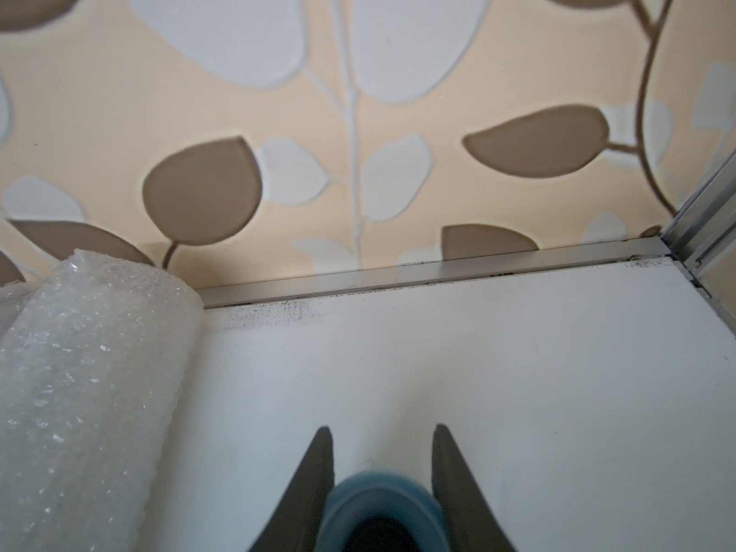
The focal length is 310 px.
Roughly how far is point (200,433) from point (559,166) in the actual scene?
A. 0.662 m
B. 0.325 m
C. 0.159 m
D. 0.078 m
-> B.
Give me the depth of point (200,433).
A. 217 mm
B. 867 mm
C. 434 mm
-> A.
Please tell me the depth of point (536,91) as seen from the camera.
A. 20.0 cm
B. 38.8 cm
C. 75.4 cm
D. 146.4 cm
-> A.
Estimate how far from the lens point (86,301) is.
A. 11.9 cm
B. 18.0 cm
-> B.
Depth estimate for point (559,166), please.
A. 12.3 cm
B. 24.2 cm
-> B.
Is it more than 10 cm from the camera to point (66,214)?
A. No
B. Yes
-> B.
